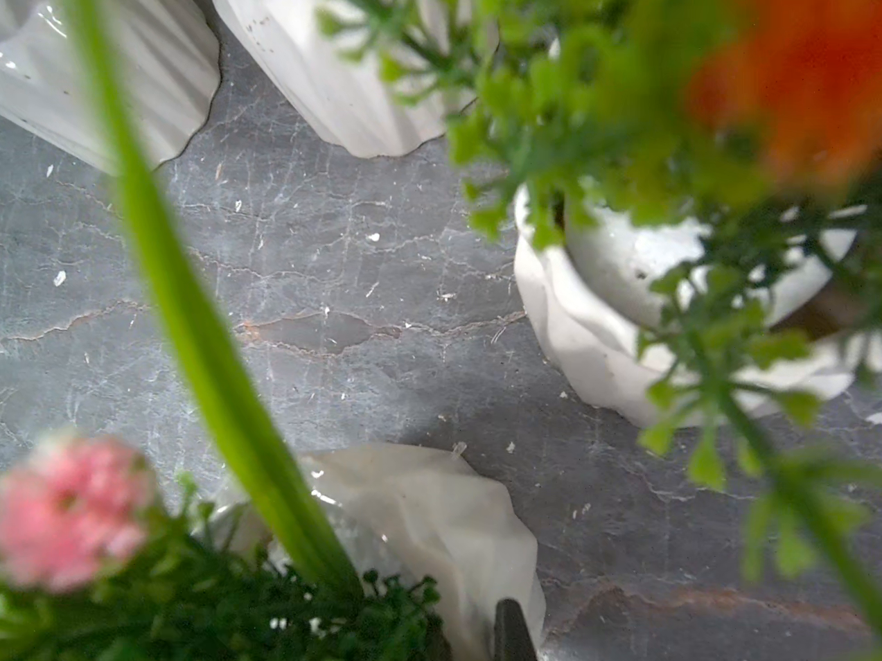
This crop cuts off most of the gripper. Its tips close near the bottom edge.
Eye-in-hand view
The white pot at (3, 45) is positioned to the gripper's left.
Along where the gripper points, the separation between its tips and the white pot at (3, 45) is 13.2 cm.
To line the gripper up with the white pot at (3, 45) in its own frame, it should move 16.3 cm to the left and 11.5 cm up.
